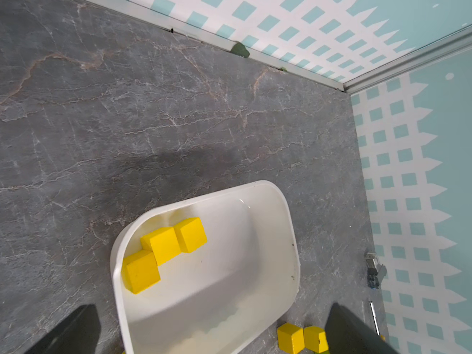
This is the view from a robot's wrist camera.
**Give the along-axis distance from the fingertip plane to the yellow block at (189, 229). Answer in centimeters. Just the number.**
16.6

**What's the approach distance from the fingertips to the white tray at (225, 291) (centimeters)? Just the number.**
17.3

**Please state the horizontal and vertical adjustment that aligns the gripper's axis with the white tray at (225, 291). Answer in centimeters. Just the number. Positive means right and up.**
(2.1, -18.7)

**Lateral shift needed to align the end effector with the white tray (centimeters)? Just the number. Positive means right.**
2.1

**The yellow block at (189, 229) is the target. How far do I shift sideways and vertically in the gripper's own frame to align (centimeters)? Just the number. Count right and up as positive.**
(-2.4, -8.3)

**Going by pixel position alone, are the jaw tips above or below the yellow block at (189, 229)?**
below

